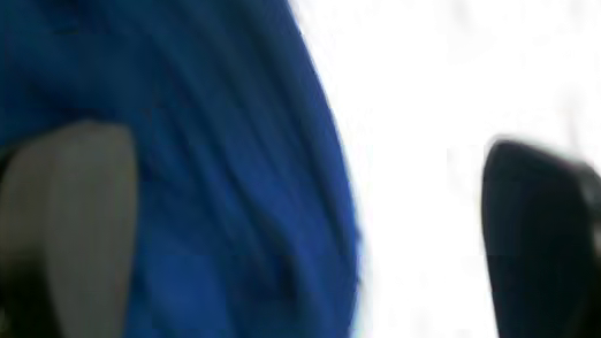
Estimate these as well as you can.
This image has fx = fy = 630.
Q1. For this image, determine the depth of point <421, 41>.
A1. 27.2 cm

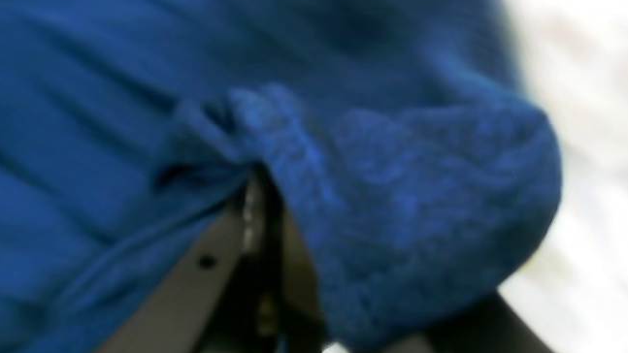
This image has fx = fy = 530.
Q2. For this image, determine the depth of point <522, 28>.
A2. 16.9 cm

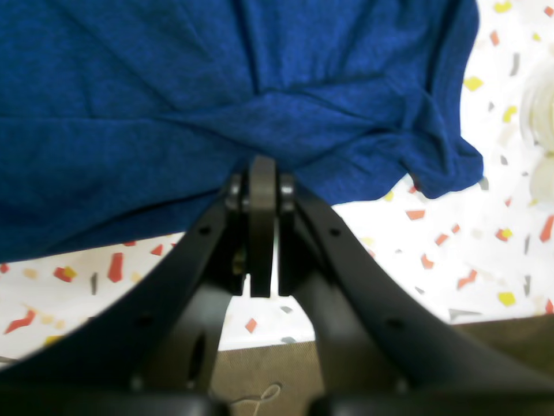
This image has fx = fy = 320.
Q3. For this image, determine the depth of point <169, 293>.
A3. 6.3 cm

